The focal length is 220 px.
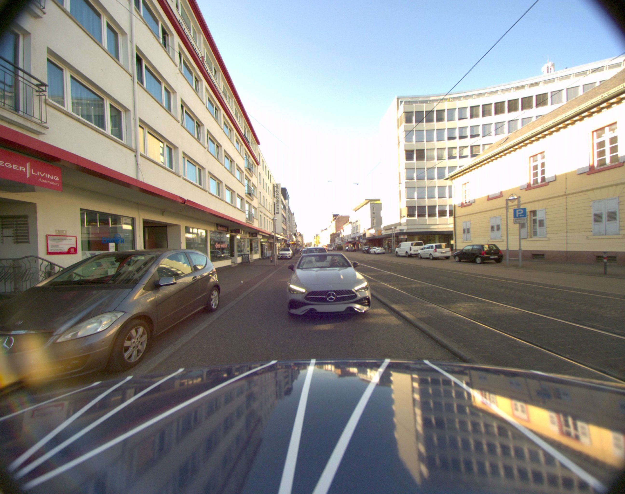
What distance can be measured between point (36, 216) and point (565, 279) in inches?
715

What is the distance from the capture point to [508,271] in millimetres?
12505

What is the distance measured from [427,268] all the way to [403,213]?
2719 cm

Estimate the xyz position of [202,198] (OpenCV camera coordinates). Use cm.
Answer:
(-690, -318, 1363)

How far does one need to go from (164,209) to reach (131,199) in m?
1.90

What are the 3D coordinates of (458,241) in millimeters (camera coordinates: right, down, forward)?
(15950, -842, 24134)

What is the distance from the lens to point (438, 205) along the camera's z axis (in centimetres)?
3704

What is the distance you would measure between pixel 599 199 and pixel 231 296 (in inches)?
794

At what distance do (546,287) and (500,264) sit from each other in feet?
31.5

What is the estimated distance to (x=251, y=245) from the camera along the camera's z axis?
26107 millimetres

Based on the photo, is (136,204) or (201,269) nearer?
(201,269)

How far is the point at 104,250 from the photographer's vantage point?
7.05 m

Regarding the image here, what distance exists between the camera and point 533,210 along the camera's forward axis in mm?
16076

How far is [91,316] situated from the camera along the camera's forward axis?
2.70m

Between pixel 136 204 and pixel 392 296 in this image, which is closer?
pixel 392 296

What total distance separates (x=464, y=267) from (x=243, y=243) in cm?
1879

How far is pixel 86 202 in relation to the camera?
254 inches

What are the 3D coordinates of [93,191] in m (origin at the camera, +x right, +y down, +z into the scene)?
(-6.08, -1.60, 6.06)

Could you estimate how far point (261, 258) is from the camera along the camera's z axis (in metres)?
29.7

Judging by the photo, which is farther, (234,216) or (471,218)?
(471,218)

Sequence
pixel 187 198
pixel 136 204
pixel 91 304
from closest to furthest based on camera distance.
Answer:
pixel 91 304, pixel 136 204, pixel 187 198

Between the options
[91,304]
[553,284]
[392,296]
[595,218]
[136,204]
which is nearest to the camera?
[91,304]

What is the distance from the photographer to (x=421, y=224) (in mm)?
37317
